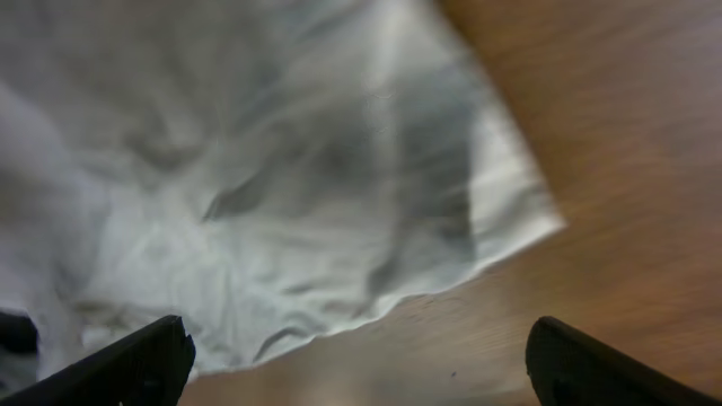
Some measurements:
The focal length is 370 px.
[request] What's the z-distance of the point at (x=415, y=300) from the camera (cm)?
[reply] 18.1 centimetres
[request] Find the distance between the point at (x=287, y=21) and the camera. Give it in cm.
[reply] 11.3 centimetres
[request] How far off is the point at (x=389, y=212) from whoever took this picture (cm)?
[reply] 14.9 centimetres
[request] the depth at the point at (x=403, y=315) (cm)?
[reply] 19.3 centimetres
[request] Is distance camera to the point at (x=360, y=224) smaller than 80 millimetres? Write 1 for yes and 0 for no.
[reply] 0
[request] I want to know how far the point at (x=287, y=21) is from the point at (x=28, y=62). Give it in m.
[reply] 0.136 metres
